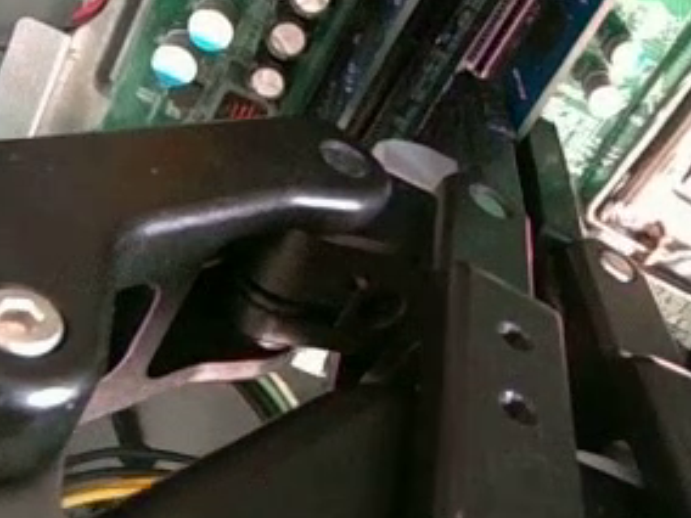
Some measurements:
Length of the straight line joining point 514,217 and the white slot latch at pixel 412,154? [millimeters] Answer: Approx. 17 mm.
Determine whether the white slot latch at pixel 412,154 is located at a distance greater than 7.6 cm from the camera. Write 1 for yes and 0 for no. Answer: 1
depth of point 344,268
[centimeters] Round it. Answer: Approx. 11 cm.
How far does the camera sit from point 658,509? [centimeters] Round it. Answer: Approx. 9 cm.
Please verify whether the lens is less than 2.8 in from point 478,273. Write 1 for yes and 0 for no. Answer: 0
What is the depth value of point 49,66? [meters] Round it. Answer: Approx. 0.19 m.
